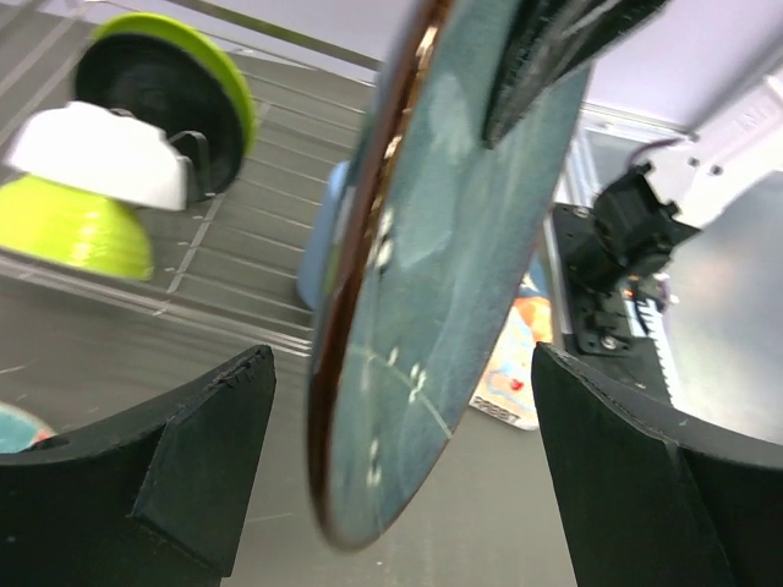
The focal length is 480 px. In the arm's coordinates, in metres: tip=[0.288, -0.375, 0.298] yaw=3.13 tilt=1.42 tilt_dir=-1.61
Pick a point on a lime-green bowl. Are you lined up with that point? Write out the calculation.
Lime-green bowl: at (55, 223)
Where the gripper would land if lowered straight down: (400, 357)
Error right in the picture ≈ -0.189 m
Error up in the picture ≈ 0.122 m
Picture right, in the arm's axes = (cos(yaw), sin(yaw)) = (cos(3.13), sin(3.13)) = (-1.000, 0.012)
Picture up, in the arm's axes = (-sin(yaw), cos(yaw)) = (-0.012, -1.000)
Move = error right * picture right + error up * picture up = -0.189 * (-1.000, 0.012) + 0.122 * (-0.012, -1.000) = (0.188, -0.124) m
Target = tip + move = (0.288, -0.375) + (0.188, -0.124) = (0.476, -0.499) m
Distance to move = sqrt(0.188^2 + (-0.124)^2) = 0.225 m
Lined up (within 0.02 m)? 0.225 >= 0.02, so no
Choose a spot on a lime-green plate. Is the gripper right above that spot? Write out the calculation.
Lime-green plate: at (144, 23)
Where the gripper would land if lowered straight down: (400, 357)
Error right in the picture ≈ -0.185 m
Error up in the picture ≈ 0.310 m
Picture right, in the arm's axes = (cos(yaw), sin(yaw)) = (cos(3.13), sin(3.13)) = (-1.000, 0.012)
Picture up, in the arm's axes = (-sin(yaw), cos(yaw)) = (-0.012, -1.000)
Move = error right * picture right + error up * picture up = -0.185 * (-1.000, 0.012) + 0.310 * (-0.012, -1.000) = (0.181, -0.312) m
Target = tip + move = (0.288, -0.375) + (0.181, -0.312) = (0.469, -0.687) m
Distance to move = sqrt(0.181^2 + (-0.312)^2) = 0.361 m
Lined up (within 0.02 m)? 0.361 >= 0.02, so no
